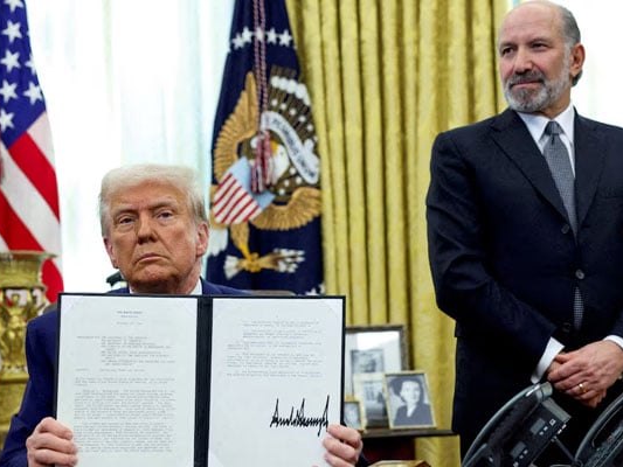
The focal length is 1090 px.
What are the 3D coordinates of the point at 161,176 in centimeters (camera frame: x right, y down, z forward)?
(-34, -13, 249)

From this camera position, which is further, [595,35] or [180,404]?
[595,35]

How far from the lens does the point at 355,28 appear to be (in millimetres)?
5008

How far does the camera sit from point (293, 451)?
79.1 inches

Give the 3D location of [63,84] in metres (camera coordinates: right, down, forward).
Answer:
(-1.15, -0.69, 5.11)

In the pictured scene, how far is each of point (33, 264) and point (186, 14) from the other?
141 centimetres

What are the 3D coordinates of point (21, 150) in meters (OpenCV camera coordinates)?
(-1.31, -0.38, 4.96)

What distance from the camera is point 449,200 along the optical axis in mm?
2952

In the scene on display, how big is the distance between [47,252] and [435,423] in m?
1.84

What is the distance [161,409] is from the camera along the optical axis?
203 cm

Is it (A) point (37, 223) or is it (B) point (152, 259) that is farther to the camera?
(A) point (37, 223)

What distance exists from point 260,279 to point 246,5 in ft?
4.16

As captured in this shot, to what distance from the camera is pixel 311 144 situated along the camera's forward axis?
4.98 meters

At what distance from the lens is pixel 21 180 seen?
4.94 metres

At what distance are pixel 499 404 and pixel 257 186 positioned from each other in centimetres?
232

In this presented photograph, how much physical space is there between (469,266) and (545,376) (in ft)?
1.11

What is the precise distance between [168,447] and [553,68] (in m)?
1.62

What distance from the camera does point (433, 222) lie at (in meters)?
2.96

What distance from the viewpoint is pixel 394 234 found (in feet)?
16.2

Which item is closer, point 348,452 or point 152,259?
point 348,452

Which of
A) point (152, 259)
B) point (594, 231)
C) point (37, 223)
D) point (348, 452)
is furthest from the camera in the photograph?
point (37, 223)

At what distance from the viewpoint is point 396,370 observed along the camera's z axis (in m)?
4.61

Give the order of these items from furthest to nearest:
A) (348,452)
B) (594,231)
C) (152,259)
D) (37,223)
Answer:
(37,223)
(594,231)
(152,259)
(348,452)
